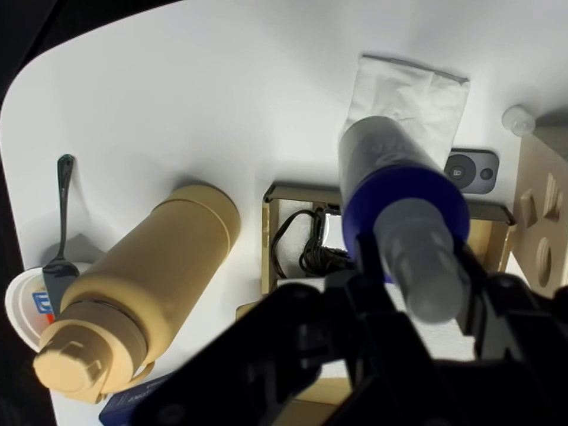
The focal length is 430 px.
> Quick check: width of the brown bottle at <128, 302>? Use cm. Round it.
I'd say 8 cm.
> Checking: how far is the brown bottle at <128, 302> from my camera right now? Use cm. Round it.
Somewhere near 31 cm.
